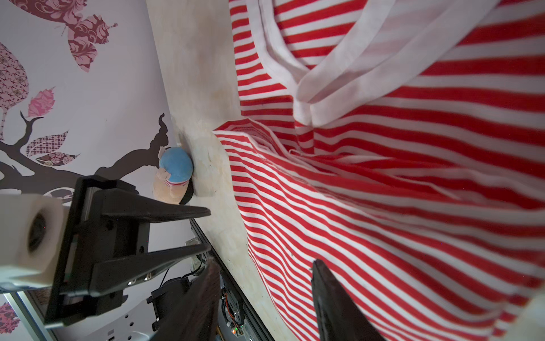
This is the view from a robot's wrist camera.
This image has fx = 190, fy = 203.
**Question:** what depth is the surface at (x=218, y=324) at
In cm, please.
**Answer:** approx. 62.7 centimeters

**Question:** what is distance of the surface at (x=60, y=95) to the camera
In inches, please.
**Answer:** approx. 19.0 inches

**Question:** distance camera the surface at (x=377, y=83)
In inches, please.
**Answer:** approx. 3.8 inches

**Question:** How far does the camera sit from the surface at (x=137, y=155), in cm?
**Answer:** approx. 60.6 centimeters

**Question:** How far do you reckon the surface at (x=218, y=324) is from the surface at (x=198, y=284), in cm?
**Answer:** approx. 71.6 centimeters

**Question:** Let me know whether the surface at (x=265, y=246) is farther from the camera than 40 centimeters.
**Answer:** no

